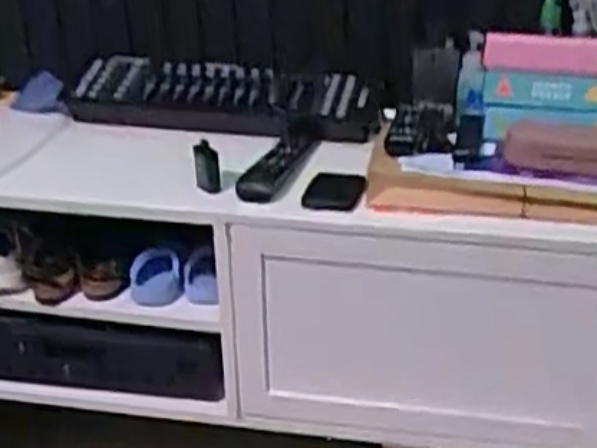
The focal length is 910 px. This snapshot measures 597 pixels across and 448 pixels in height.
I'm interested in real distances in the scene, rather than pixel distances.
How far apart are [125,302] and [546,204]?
57.6cm

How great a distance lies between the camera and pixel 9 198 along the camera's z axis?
1.22 metres

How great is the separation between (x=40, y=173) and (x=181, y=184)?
0.609ft

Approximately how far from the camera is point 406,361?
1.22 metres

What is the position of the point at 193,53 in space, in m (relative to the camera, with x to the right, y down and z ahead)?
(-0.161, -0.262, 1.457)

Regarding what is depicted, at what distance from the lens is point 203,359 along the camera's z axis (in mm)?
1297

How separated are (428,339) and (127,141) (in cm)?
49.9

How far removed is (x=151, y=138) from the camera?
1.33m

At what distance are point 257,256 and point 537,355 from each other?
0.39 meters

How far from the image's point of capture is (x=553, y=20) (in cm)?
130.4

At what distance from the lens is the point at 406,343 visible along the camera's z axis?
1.21 metres

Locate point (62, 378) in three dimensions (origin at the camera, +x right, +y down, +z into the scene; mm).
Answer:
(-346, 228, 1355)

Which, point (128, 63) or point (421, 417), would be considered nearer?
point (421, 417)

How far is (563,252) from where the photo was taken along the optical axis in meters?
1.09

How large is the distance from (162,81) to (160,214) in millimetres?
317

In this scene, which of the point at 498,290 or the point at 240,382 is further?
the point at 240,382

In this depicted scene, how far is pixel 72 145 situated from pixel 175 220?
0.22 metres

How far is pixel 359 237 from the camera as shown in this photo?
44.85 inches

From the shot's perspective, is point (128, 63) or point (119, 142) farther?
point (128, 63)

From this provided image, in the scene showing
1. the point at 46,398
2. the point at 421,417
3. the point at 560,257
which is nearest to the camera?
the point at 560,257

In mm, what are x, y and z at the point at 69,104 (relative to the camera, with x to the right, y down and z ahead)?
(-342, -178, 1421)

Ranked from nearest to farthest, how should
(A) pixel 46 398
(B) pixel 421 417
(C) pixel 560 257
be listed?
(C) pixel 560 257, (B) pixel 421 417, (A) pixel 46 398

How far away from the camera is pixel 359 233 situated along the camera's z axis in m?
1.14
